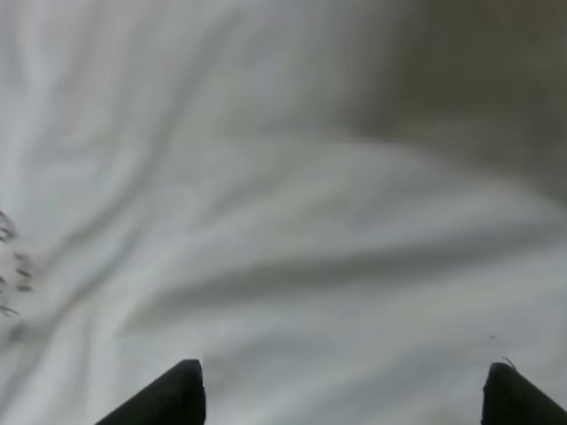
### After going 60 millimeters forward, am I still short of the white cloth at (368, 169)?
yes

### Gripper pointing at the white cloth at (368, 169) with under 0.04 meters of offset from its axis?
yes

